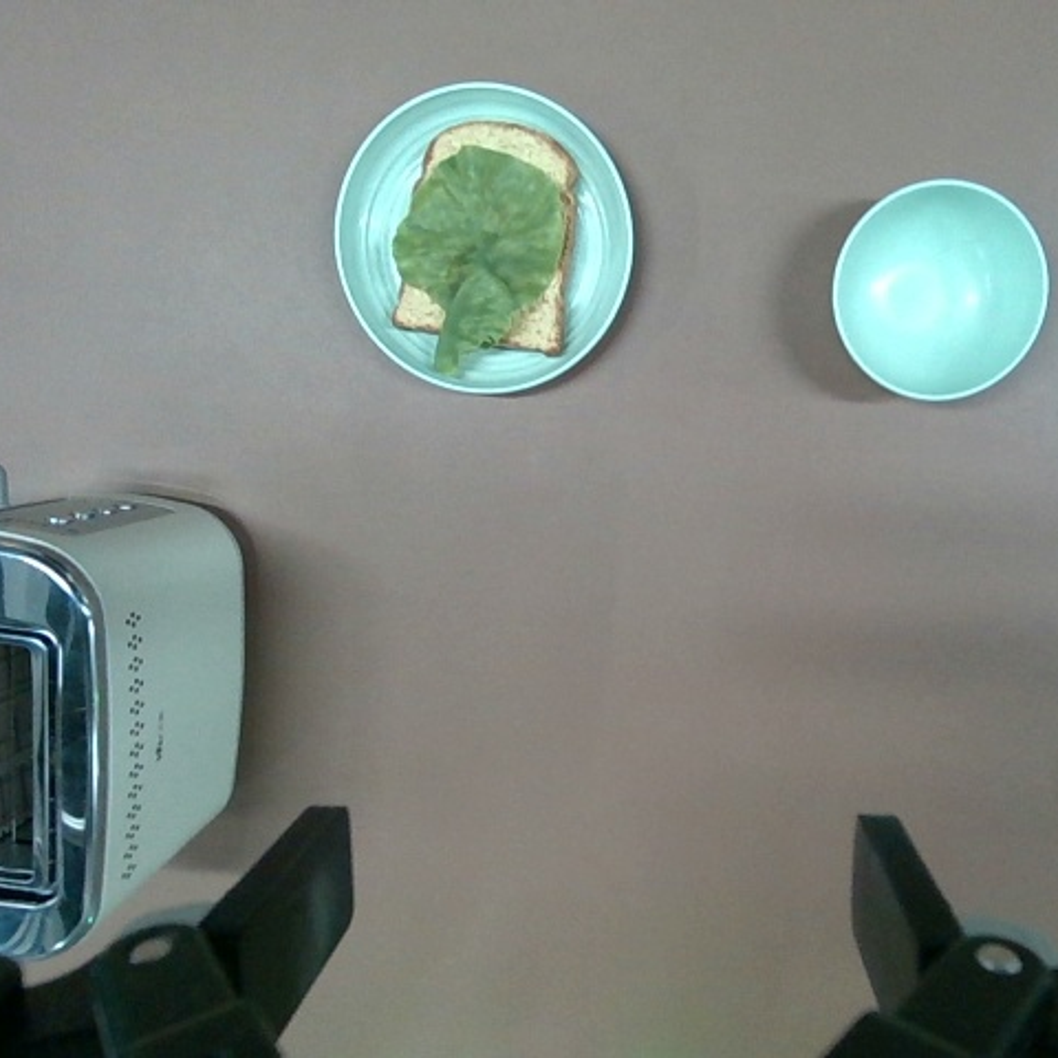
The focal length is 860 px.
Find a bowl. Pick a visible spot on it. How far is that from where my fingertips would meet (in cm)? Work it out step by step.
Where the fingertips would meet: pixel (603, 861), depth ≈ 16.4 cm
Bowl: pixel (942, 265), depth ≈ 57.2 cm
Ahead = object depth − fingertip depth = 57.2 − 16.4 = 40.8 cm
Right of the fingertips ≈ 20.2 cm
Down from the fingertips ≈ -24.6 cm
Total distance = √(ahead² + right² + down²) = √(40.8² + 20.2² + (-24.6)²) = 51.7 cm
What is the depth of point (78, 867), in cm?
48.4
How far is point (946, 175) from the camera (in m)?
0.576
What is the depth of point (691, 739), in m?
0.641
